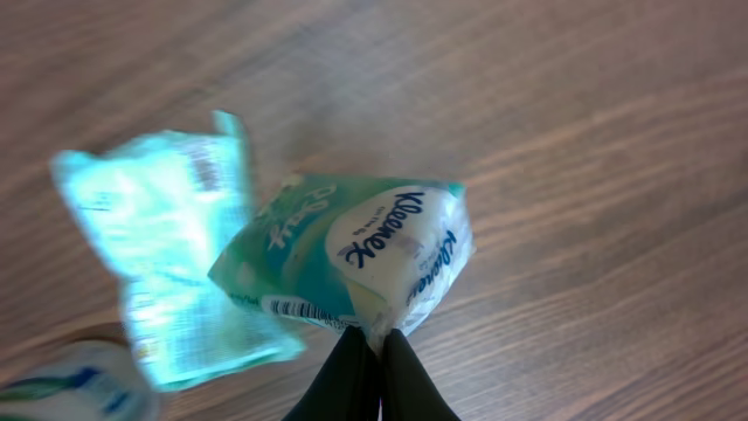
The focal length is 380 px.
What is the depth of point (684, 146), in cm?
21.5
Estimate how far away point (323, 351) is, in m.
0.213
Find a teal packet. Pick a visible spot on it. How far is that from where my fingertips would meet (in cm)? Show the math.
Where the fingertips would meet: at (371, 346), depth ≈ 9.5 cm
Teal packet: at (157, 197), depth ≈ 16.9 cm
Ahead = object depth − fingertip depth = 16.9 − 9.5 = 7.4 cm
Right of the fingertips ≈ -9.7 cm
Down from the fingertips ≈ -4.0 cm
Total distance = √(ahead² + right² + down²) = √(7.4² + (-9.7)² + (-4.0)²) = 12.8 cm
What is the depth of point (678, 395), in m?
0.242
